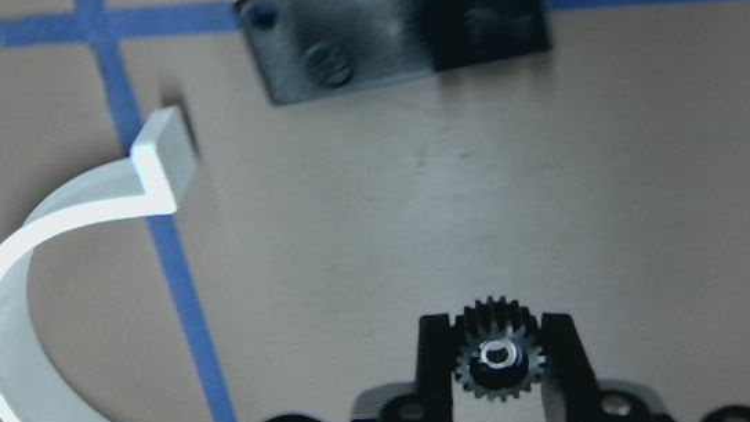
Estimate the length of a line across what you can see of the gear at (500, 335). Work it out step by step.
Real size ≈ 2.3 cm
Edge pixels: (500, 298), (500, 399)
Apparent size = 399 - 298 = 101 px
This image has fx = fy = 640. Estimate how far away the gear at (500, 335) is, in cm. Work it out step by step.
Depth = focal length × real size / apparent size = 640 × 2.3 / 101 = 14.6 cm
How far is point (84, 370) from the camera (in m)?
0.262
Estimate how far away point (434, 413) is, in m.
0.113
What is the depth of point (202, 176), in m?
0.222
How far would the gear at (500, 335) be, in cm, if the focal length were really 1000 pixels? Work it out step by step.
Depth = focal length × real size / apparent size = 1000 × 2.3 / 101 = 22.8 cm
